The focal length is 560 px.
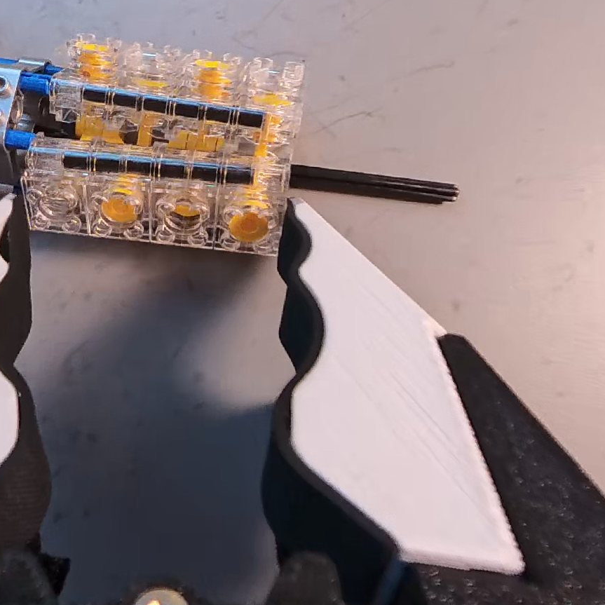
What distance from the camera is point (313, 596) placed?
6.1cm

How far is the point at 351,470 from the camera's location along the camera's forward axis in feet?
0.25

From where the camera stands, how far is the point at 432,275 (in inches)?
6.34

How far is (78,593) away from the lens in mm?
141

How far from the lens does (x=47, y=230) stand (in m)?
0.15

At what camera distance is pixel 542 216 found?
6.54 inches
